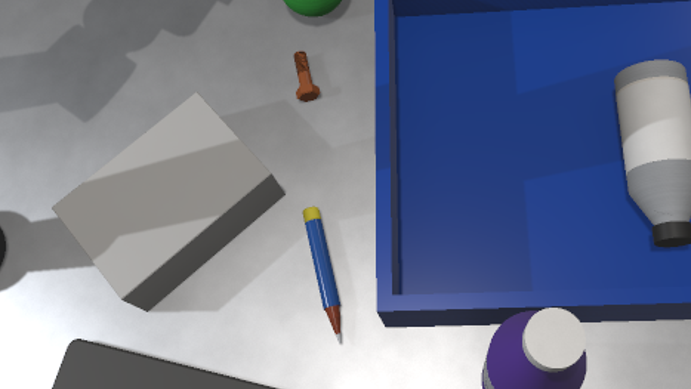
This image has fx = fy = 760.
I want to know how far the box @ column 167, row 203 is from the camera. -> about 62.3 centimetres
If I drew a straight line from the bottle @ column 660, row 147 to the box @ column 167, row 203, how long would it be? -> about 39.1 centimetres
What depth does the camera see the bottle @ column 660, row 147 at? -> about 57.5 centimetres
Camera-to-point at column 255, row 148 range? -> about 68.9 centimetres
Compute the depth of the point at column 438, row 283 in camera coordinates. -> about 62.3 centimetres
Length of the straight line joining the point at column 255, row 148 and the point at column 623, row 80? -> about 32.3 centimetres
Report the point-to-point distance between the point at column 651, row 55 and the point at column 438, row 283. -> about 28.1 centimetres
